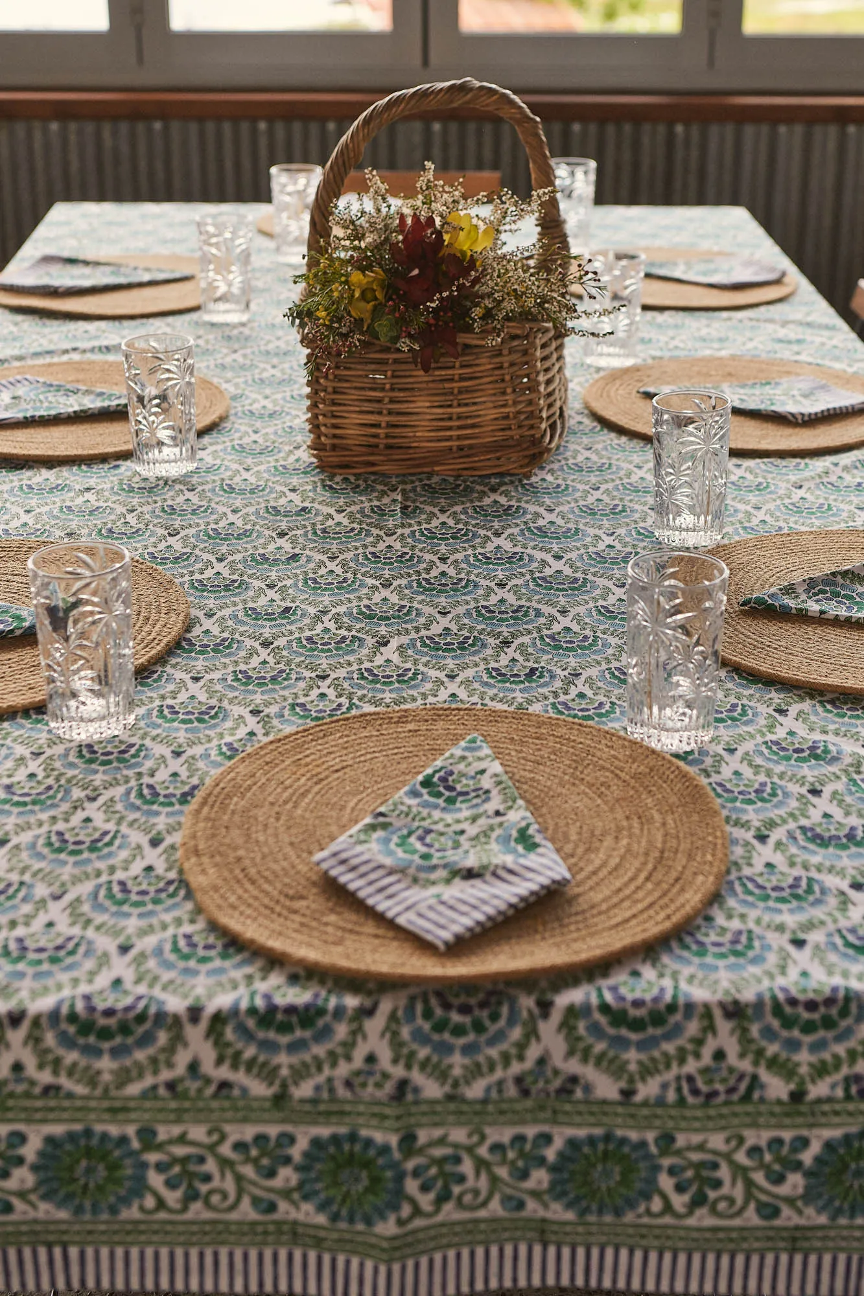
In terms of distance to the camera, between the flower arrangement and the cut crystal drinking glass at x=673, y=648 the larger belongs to the flower arrangement.
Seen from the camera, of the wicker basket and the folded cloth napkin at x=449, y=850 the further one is the wicker basket.
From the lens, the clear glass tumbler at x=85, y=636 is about 1.71m away.
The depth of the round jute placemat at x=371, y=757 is 1.67m.
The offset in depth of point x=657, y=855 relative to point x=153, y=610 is -0.38m.
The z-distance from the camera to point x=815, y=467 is 2.34m.
